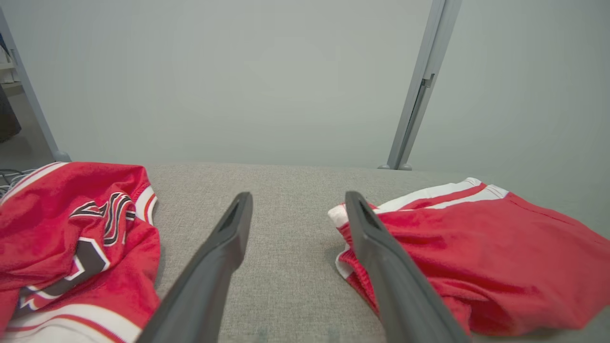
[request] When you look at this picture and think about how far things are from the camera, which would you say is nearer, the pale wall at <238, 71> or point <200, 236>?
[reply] Point <200, 236>
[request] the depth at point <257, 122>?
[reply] 634 millimetres
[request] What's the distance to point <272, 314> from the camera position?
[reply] 170 millimetres
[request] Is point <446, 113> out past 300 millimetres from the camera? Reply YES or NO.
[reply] YES
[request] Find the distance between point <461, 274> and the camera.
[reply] 153 millimetres
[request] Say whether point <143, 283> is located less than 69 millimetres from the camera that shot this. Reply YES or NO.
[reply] NO
